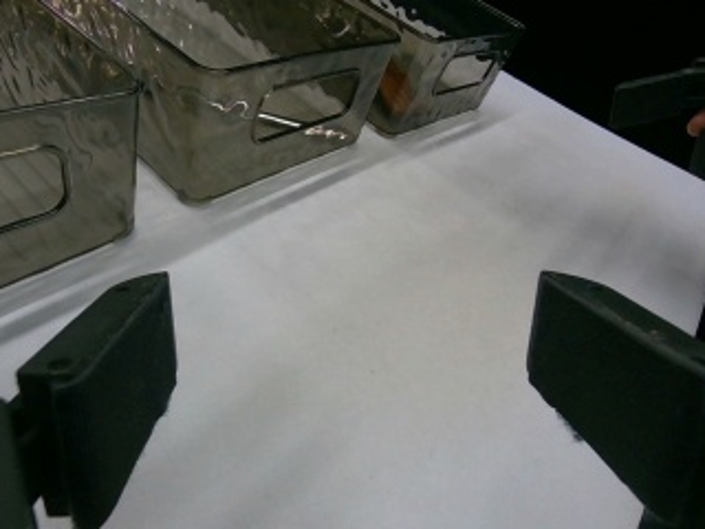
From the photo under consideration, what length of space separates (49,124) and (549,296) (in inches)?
6.20

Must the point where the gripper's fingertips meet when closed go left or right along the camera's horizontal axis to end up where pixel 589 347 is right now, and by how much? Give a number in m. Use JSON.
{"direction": "right", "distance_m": 0.039}

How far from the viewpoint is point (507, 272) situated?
0.299 m

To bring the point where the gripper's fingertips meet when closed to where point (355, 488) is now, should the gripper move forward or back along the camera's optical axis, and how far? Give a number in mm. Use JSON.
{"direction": "forward", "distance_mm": 62}

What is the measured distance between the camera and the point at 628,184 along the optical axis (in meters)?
0.455

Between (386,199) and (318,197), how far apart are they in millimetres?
48

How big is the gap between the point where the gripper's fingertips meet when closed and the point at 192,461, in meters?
0.096

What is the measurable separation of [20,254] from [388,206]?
20.4cm

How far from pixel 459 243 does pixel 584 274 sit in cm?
9.1

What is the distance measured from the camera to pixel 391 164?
1.128ft

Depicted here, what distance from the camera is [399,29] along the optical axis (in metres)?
0.324

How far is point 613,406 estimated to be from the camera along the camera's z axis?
0.079 meters

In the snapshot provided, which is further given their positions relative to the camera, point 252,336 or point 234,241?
point 234,241

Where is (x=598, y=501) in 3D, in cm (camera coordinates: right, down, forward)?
(10.3, 9.9, 20.8)

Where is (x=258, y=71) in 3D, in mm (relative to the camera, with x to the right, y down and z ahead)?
(-43, -88, 214)

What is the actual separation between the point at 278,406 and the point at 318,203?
0.135 meters

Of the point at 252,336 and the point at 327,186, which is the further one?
the point at 327,186

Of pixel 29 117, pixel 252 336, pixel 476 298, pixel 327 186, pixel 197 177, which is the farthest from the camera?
pixel 327 186

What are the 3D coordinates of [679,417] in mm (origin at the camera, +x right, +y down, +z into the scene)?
(45, 21, 69)

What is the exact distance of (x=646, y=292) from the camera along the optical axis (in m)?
0.335

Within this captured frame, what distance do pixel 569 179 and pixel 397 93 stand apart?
17.7 centimetres

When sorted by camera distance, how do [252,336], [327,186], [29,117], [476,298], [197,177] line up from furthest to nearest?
1. [327,186]
2. [476,298]
3. [197,177]
4. [252,336]
5. [29,117]

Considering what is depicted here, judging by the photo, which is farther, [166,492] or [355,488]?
[355,488]

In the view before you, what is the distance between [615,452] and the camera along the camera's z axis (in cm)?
7.9

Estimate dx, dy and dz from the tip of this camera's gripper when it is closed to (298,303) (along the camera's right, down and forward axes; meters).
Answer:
(-0.027, 0.011, 0.113)

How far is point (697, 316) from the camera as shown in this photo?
335 millimetres

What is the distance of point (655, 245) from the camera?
15.19 inches
